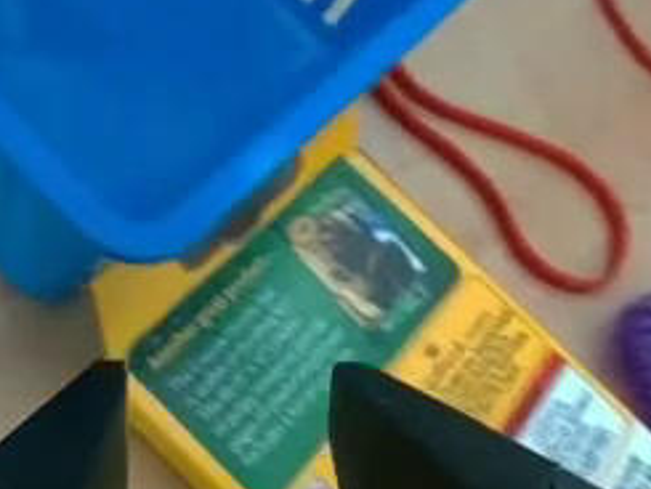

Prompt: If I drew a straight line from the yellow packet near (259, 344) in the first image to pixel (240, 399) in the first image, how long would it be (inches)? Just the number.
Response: 0.4

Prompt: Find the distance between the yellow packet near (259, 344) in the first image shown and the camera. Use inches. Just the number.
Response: 5.6

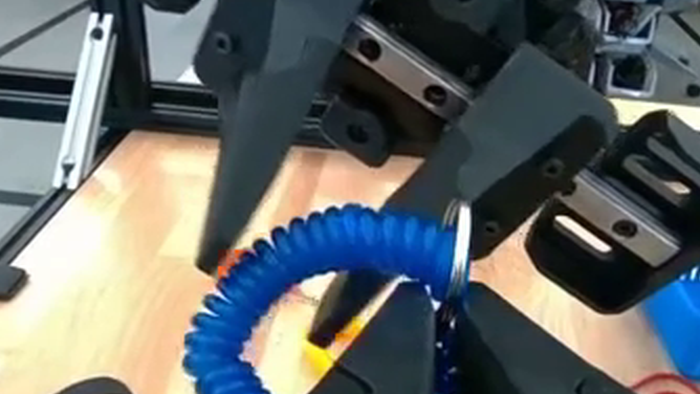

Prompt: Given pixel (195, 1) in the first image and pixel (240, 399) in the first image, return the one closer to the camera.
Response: pixel (240, 399) in the first image

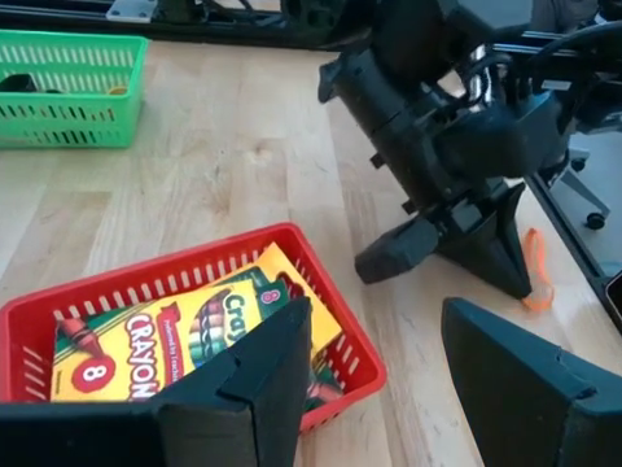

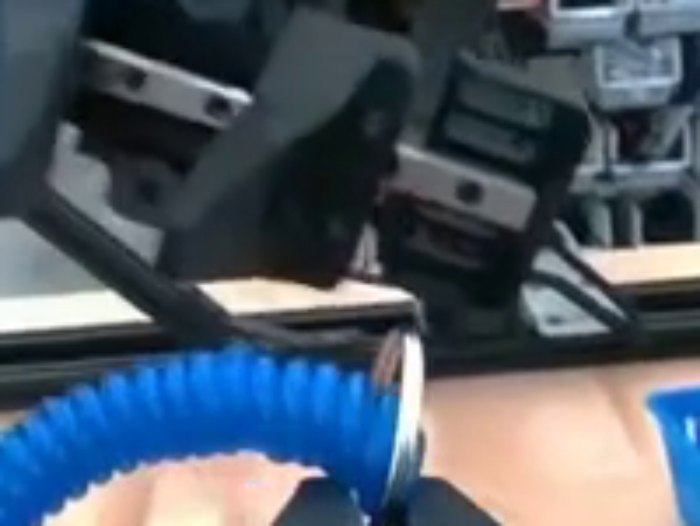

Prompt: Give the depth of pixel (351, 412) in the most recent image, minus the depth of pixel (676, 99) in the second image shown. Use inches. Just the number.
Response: -105.0

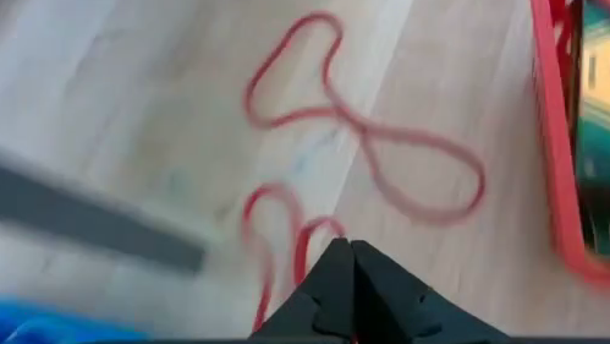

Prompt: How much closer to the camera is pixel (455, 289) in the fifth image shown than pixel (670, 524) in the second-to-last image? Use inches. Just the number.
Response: 13.5

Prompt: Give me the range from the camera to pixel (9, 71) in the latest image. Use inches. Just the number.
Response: 10.4

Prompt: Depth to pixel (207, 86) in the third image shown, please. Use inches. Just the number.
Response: 18.4

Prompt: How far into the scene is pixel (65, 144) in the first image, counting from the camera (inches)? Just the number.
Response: 6.0

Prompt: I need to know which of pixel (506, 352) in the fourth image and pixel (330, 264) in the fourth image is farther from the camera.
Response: pixel (506, 352) in the fourth image

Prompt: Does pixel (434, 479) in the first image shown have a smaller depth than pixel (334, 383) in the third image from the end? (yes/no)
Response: yes

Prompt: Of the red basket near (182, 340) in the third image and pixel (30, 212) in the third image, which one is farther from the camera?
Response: pixel (30, 212) in the third image

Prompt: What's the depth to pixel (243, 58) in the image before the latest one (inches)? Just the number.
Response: 10.3

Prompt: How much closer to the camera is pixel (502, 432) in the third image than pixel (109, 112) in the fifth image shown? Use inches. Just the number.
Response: 6.0

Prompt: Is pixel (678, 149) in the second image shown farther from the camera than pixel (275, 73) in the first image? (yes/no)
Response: no

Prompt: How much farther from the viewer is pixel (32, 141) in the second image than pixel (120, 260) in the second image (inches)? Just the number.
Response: 73.5

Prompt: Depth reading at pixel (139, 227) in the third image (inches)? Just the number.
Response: 12.6

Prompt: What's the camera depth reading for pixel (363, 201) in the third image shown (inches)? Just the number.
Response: 14.1

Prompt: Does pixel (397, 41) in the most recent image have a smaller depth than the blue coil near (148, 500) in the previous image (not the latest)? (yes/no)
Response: yes

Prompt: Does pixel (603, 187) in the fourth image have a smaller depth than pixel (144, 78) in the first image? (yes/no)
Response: no

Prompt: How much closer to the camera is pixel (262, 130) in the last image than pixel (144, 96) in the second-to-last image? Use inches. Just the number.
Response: 2.6

